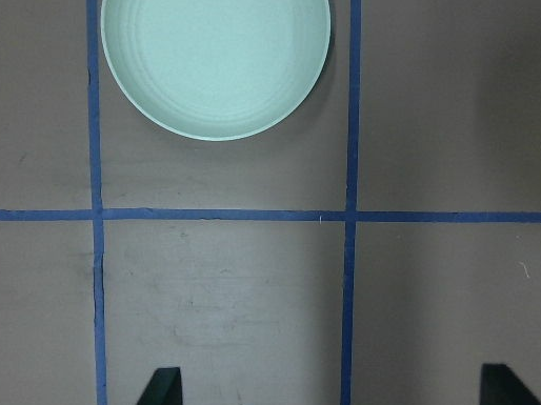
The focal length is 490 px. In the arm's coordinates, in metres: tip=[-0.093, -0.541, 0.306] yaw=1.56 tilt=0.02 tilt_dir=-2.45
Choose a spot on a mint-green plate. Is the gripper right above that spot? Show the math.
Mint-green plate: at (216, 33)
Spot straight below the gripper: (307, 233)
Gap right in the picture ≈ -0.082 m
Gap up in the picture ≈ 0.187 m
Picture right, in the arm's axes = (cos(yaw), sin(yaw)) = (cos(1.56), sin(1.56)) = (0.011, 1.000)
Picture up, in the arm's axes = (-sin(yaw), cos(yaw)) = (-1.000, 0.011)
Move = gap right · picture right + gap up · picture up = -0.082 · (0.011, 1.000) + 0.187 · (-1.000, 0.011) = (-0.188, -0.080) m
Goal = tip + move = (-0.093, -0.541) + (-0.188, -0.080) = (-0.281, -0.621) m
Length of the move = √((-0.188)² + (-0.080)²) = 0.204 m
Lined up (within 0.02 m)? 0.204 ≥ 0.02, so no
